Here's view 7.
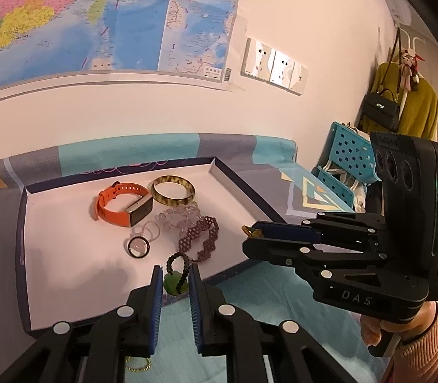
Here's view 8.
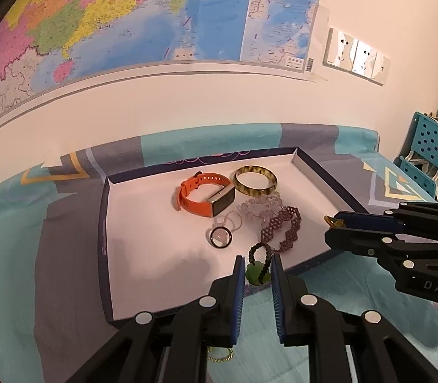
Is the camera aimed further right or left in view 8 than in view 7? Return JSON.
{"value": "left"}
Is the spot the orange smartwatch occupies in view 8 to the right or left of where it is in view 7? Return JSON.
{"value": "right"}
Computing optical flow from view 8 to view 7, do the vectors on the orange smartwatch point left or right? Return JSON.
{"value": "left"}
